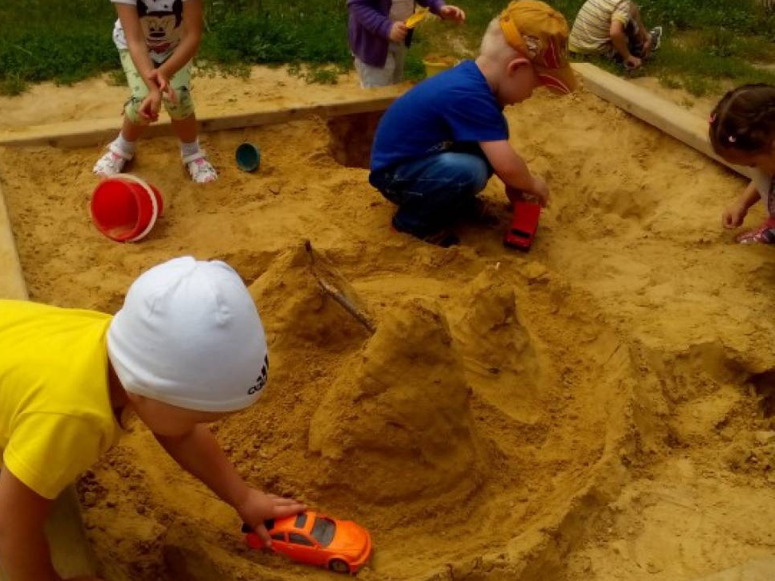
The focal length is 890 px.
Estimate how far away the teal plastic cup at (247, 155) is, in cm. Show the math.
Endpoints: (247, 142), (247, 172)
Physical span ≈ 14.0 cm
Apparent span = 172 − 142 = 30 px
Distance from the camera = focal length × physical span ÷ apparent span = 890 × 14.0 ÷ 30 = 415.3 cm
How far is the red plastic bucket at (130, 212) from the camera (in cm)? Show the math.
Endpoints: (89, 208), (163, 208)
Physical span ≈ 30.2 cm
Apparent span = 163 − 89 = 74 px
Distance from the camera = focal length × physical span ÷ apparent span = 890 × 30.2 ÷ 74 = 363.2 cm
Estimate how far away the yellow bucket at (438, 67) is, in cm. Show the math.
Endpoints: (425, 75), (458, 60)
Physical span ≈ 17.6 cm
Apparent span = √((458 − 425)² + (75 − 60)²) = 36 px
Distance from the camera = focal length × physical span ÷ apparent span = 890 × 17.6 ÷ 36 = 435.1 cm
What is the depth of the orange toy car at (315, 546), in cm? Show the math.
Endpoints: (243, 529), (368, 561)
Physical span ≈ 32.1 cm
Apparent span = √((368 − 243)² + (561 − 529)²) = 129 px
Distance from the camera = focal length × physical span ÷ apparent span = 890 × 32.1 ÷ 129 = 221.5 cm
